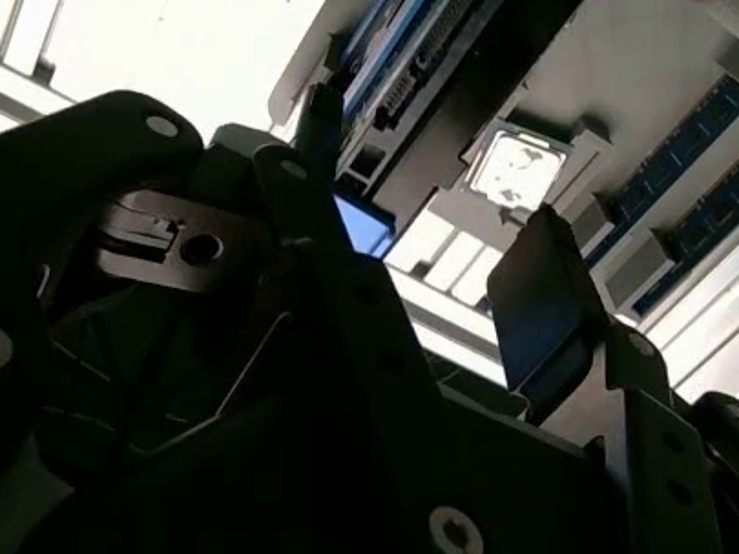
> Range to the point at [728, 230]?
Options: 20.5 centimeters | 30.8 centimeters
30.8 centimeters
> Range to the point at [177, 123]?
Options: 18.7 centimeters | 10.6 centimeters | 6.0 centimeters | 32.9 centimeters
10.6 centimeters
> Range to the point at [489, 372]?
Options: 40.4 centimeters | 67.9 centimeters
40.4 centimeters
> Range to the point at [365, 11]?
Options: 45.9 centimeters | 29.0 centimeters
29.0 centimeters
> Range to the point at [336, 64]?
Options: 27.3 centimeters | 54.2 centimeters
27.3 centimeters
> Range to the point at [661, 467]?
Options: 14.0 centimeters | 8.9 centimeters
8.9 centimeters
